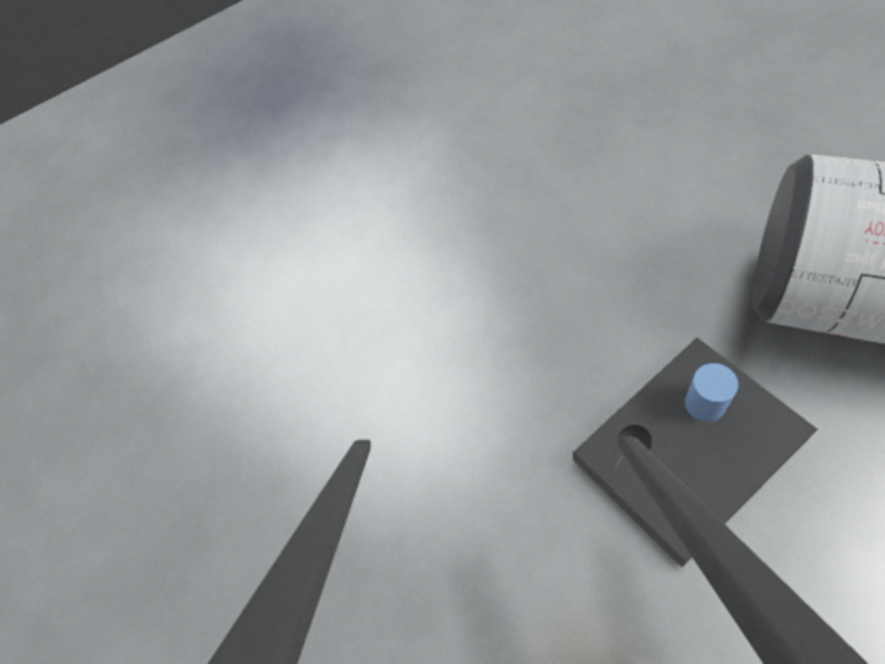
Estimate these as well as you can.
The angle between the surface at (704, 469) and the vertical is 90 deg.
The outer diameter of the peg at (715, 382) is 0.015 metres.
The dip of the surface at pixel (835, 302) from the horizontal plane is 73 deg.
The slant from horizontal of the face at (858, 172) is 18 deg.
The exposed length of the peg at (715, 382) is 0.021 metres.
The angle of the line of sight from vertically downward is 30 deg.
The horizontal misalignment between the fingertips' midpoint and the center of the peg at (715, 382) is 0.084 metres.
